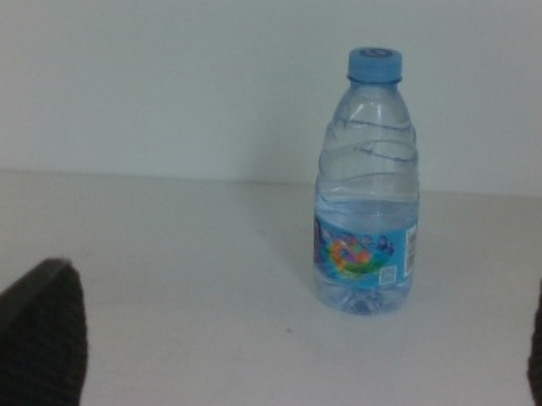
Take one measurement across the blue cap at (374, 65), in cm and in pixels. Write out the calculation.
Actual span ≈ 3.1 cm
Edge pixels: (348, 65), (401, 65)
Span in pixels = 401 - 348 = 53 px
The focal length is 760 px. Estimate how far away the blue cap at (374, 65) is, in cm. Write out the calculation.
Distance from the camera = focal length * actual span / span in pixels = 760 * 3.1 / 53 = 44.5 cm
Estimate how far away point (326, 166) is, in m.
0.472
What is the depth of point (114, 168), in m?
0.692
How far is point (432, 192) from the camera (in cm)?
66.8
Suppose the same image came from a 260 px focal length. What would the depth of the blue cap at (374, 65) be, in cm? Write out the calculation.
Distance from the camera = focal length * actual span / span in pixels = 260 * 3.1 / 53 = 15.2 cm
